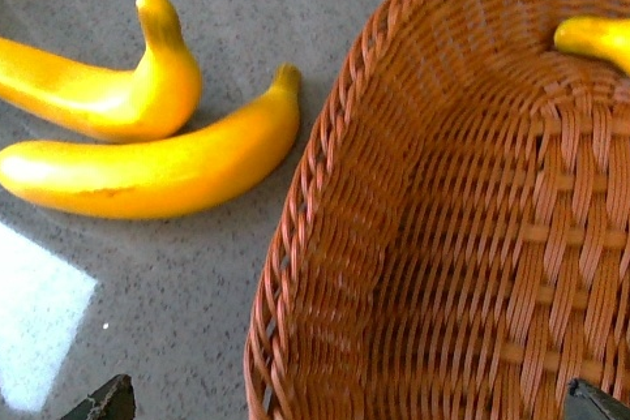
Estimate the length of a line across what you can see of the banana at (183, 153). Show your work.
Physical span ≈ 15.8 cm
Endpoints: (28, 200), (298, 120)
Apparent span = √((298 - 28)² + (200 - 120)²) = 282 px
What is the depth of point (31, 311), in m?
0.29
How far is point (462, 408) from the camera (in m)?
0.22
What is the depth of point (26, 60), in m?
0.31
